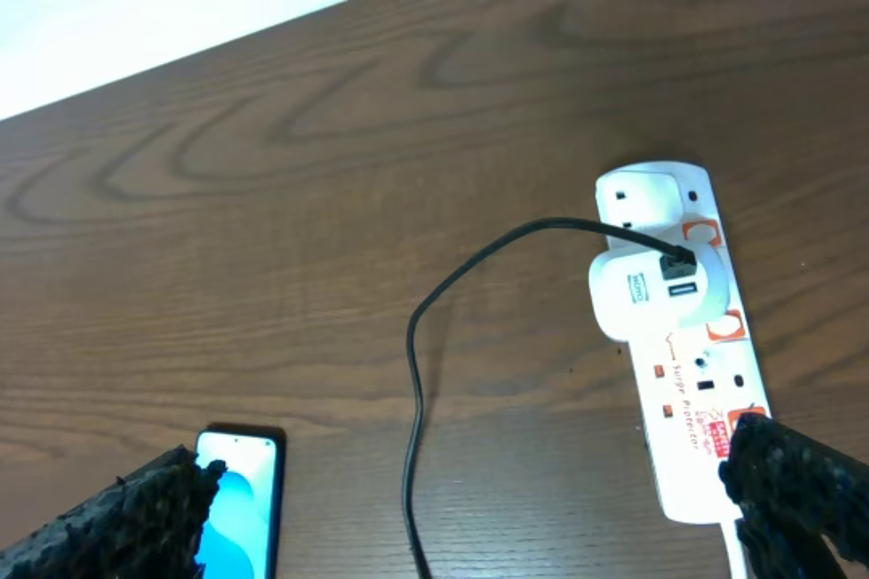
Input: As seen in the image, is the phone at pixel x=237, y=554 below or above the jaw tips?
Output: below
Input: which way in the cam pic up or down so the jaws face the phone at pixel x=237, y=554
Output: down
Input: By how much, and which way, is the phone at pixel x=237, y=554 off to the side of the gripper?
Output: 15.0 cm left
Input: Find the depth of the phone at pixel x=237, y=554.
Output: 37.1 cm
